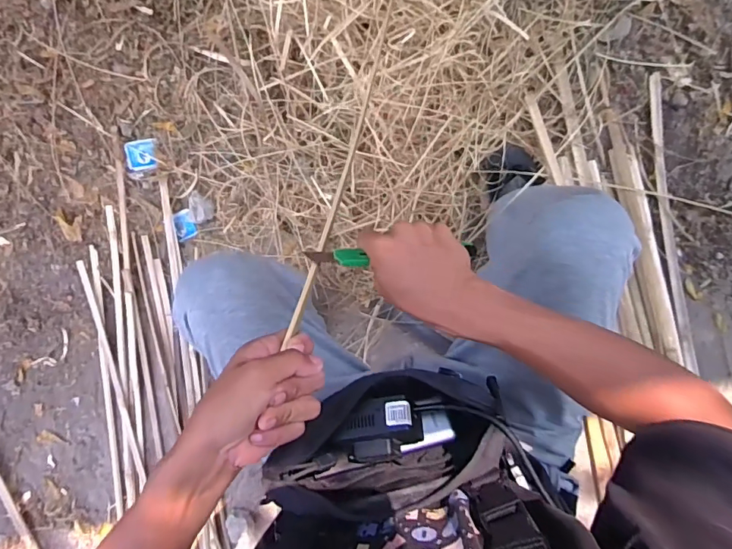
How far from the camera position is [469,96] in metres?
0.902

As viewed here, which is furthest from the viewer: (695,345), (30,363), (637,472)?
(30,363)

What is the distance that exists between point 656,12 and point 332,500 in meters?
1.081

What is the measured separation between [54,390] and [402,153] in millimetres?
896

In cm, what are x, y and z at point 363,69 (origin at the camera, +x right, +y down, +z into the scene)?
(-0.4, -37.9, 87.4)

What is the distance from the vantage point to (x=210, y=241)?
3.322 ft

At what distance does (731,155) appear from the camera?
953 mm

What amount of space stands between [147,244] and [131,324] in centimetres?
17.2

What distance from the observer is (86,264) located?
39.68 inches

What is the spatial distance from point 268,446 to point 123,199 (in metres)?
0.826

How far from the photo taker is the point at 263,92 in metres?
0.903

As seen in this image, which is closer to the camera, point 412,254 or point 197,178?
point 412,254

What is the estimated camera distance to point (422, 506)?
0.400 metres

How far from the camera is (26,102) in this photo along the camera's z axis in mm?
961

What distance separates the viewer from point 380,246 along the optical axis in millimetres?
425

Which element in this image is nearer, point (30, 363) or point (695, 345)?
point (695, 345)

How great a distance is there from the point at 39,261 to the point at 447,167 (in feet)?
2.886

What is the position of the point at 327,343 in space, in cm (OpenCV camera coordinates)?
(-4.9, 8.8, 60.2)

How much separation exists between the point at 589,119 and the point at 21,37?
1.147 meters

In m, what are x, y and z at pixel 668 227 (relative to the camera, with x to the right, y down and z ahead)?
(0.609, -0.095, 0.952)

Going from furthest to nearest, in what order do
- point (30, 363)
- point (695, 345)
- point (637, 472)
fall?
point (30, 363) > point (695, 345) > point (637, 472)

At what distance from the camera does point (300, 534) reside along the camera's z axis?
401 millimetres
